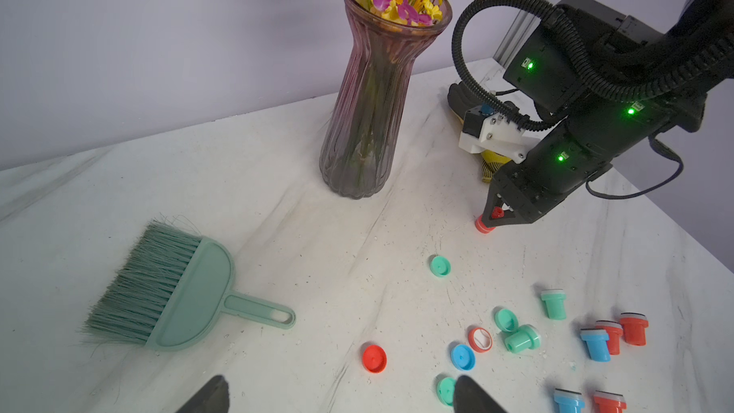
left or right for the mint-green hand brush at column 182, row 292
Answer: Left.
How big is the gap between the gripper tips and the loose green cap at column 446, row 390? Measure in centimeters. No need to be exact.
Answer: Approx. 25 cm.
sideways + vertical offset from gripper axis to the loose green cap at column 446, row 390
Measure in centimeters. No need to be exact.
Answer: 11 cm to the right, 18 cm down.
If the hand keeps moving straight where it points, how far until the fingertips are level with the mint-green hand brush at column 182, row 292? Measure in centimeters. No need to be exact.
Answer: Approx. 17 cm.
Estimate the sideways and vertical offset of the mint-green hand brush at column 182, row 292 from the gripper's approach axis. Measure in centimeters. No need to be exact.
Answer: 17 cm to the left, 9 cm down.
